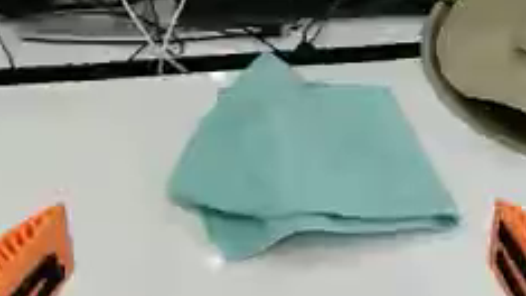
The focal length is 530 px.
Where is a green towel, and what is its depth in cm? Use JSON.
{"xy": [289, 158], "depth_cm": 40.8}
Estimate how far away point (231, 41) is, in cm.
62.4
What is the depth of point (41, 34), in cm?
62.3
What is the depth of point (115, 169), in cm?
45.4
